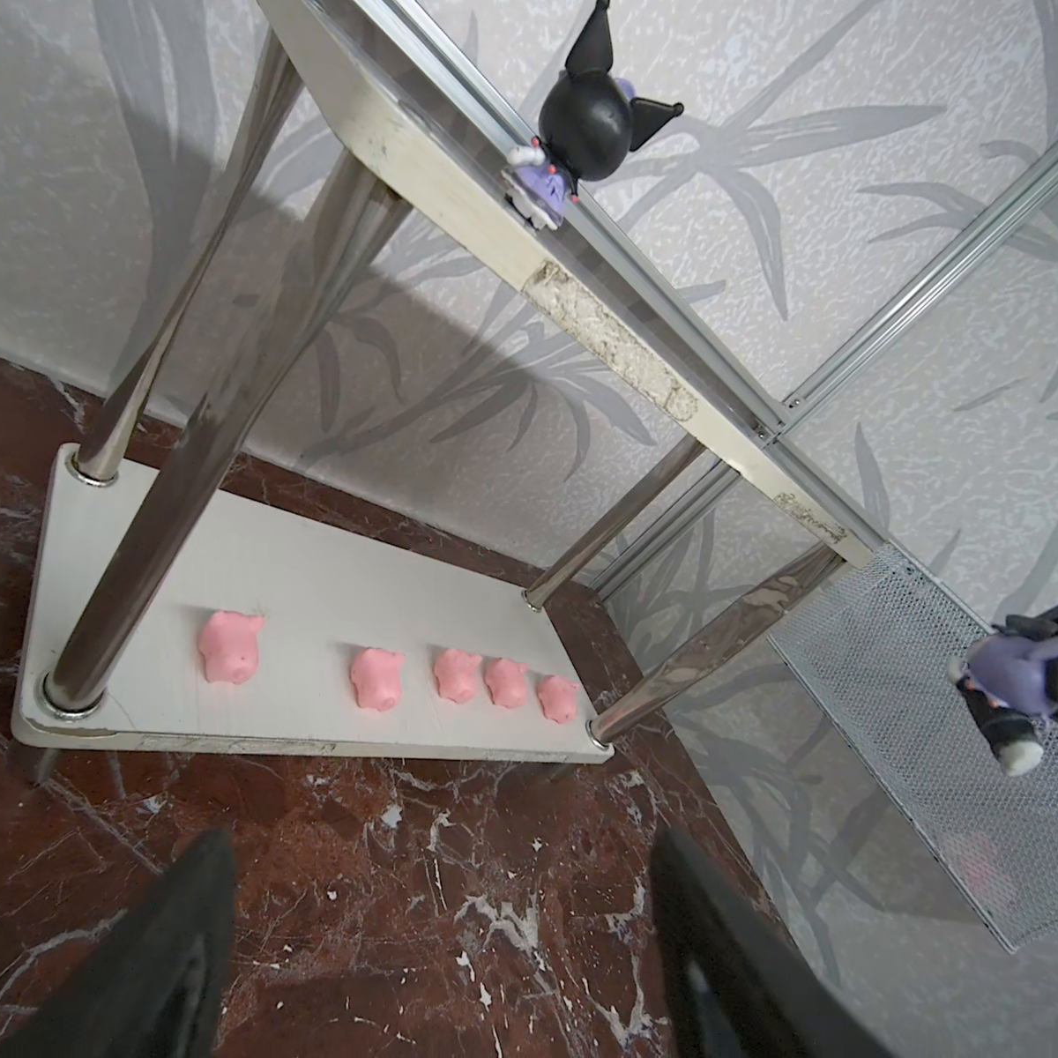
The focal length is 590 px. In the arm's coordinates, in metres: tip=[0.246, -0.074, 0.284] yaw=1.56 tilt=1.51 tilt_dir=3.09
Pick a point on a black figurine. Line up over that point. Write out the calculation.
Black figurine: at (586, 129)
Going straight down, the gripper lands: below the image
Error right in the image ≈ -0.017 m
Error up in the image ≈ 0.207 m
Image right, in the arm's axes = (cos(yaw), sin(yaw)) = (cos(1.56), sin(1.56)) = (0.011, 1.000)
Image up, in the arm's axes = (-sin(yaw), cos(yaw)) = (-1.000, 0.011)
Move = error right × image right + error up × image up = -0.017 × (0.011, 1.000) + 0.207 × (-1.000, 0.011) = (-0.207, -0.015) m
Goal = tip + move = (0.246, -0.074) + (-0.207, -0.015) = (0.039, -0.089) m
Length of the move = √((-0.207)² + (-0.015)²) = 0.208 m
Lined up to begin with (within 0.02 m)? 0.208 ≥ 0.02, so no
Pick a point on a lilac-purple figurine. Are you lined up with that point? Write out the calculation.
Lilac-purple figurine: at (1009, 677)
Going straight down, the gripper lands: below the image
Error right in the image ≈ 0.237 m
Error up in the image ≈ 0.124 m
Image right, in the arm's axes = (cos(yaw), sin(yaw)) = (cos(1.56), sin(1.56)) = (0.011, 1.000)
Image up, in the arm's axes = (-sin(yaw), cos(yaw)) = (-1.000, 0.011)
Move = error right × image right + error up × image up = 0.237 × (0.011, 1.000) + 0.124 × (-1.000, 0.011) = (-0.121, 0.238) m
Goal = tip + move = (0.246, -0.074) + (-0.121, 0.238) = (0.125, 0.164) m
Length of the move = √((-0.121)² + 0.238²) = 0.267 m
Lined up (within 0.02 m)? 0.267 ≥ 0.02, so no
